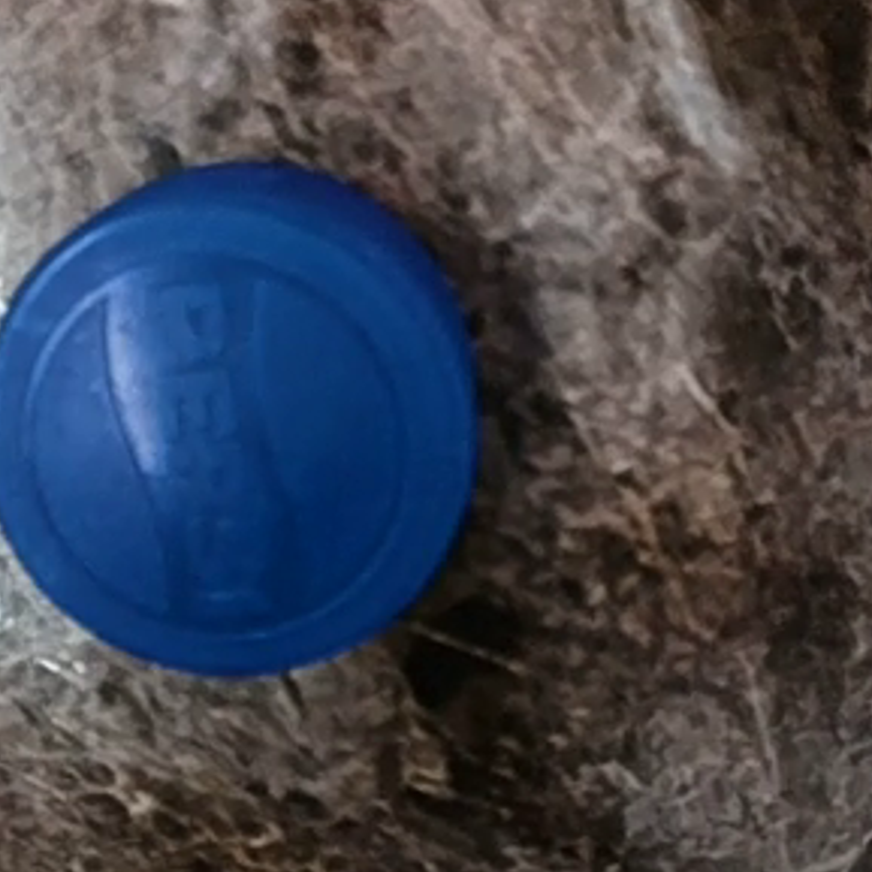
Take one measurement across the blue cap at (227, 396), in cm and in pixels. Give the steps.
Actual size ≈ 3.1 cm
Edge pixels: (227, 164), (227, 674)
Size in the image = 674 - 164 = 510 px
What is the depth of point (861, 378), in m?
0.068
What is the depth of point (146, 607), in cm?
6.0
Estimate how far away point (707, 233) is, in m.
0.063
